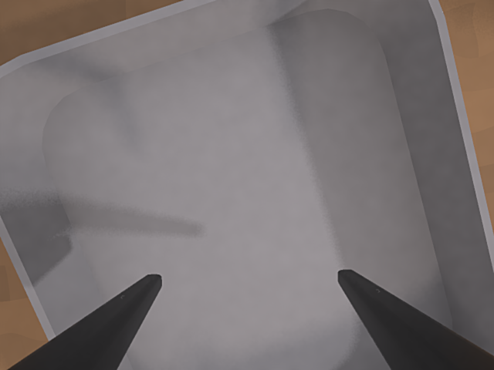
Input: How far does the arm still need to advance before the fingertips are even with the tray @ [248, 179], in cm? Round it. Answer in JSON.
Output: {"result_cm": 4}
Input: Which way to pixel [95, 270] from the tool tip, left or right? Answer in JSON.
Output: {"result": "left"}
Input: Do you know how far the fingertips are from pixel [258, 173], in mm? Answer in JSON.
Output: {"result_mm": 61}
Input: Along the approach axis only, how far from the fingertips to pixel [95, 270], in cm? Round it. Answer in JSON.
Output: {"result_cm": 4}
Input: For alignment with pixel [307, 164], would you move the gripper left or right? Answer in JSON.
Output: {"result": "right"}
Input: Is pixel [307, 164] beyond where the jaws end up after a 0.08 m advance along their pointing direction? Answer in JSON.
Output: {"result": false}
